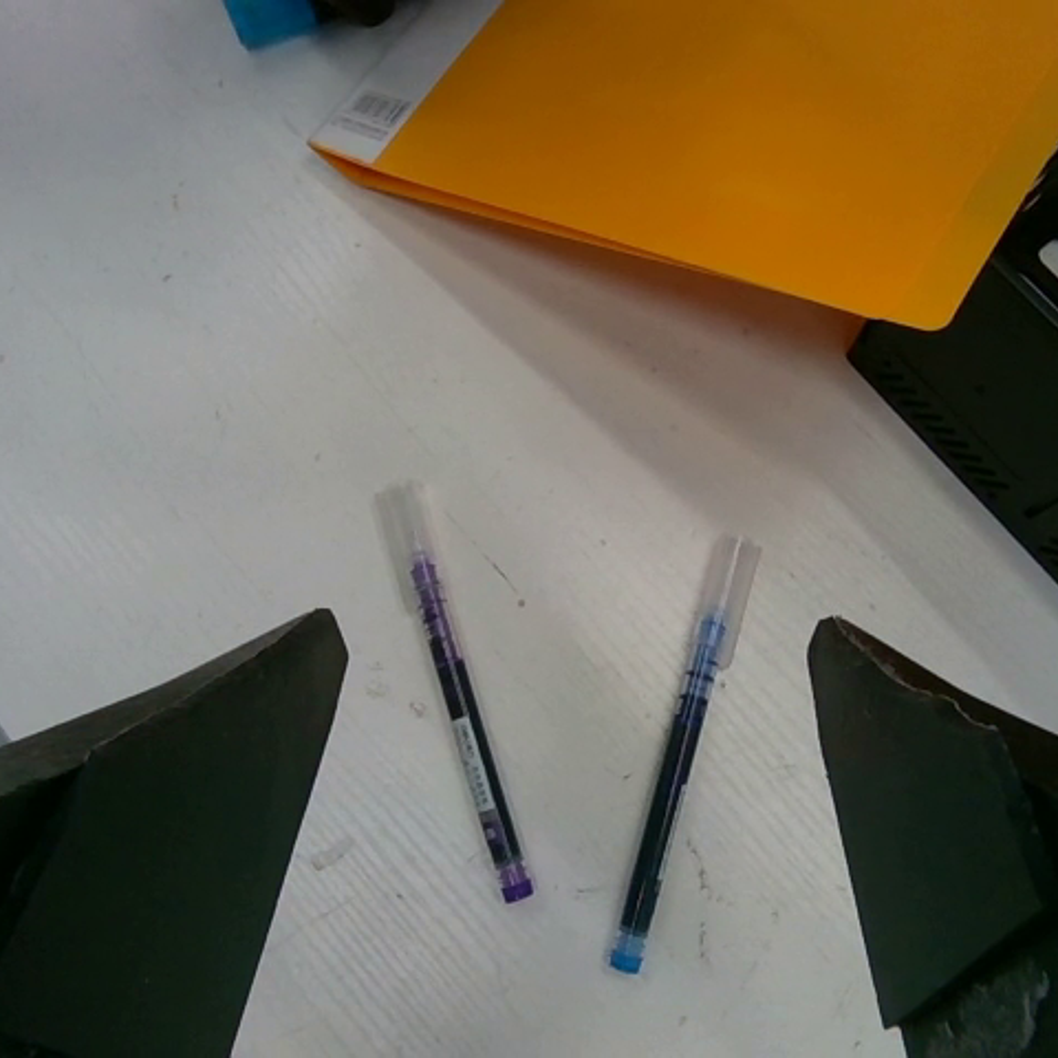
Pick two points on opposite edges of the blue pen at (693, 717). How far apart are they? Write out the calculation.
Real size ≈ 14.3 cm
Edges: (627, 973), (741, 538)
Size in pixels = √((741 − 627)² + (973 − 538)²) = 450 px
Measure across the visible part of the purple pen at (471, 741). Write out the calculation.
Real size ≈ 14.2 cm
Edges: (401, 485), (515, 899)
Size in pixels = √((515 − 401)² + (899 − 485)²) = 429 px
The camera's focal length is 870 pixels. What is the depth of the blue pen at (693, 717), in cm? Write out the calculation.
Depth = focal length × real size / size in pixels = 870 × 14.3 / 450 = 27.6 cm
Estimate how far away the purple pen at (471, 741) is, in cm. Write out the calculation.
Depth = focal length × real size / size in pixels = 870 × 14.2 / 429 = 28.8 cm
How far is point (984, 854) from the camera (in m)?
0.08
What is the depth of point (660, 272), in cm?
32.8
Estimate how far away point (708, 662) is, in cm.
28.3
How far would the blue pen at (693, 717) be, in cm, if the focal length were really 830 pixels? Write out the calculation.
Depth = focal length × real size / size in pixels = 830 × 14.3 / 450 = 26.4 cm
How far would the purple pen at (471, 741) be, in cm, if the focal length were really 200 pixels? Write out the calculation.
Depth = focal length × real size / size in pixels = 200 × 14.2 / 429 = 6.6 cm
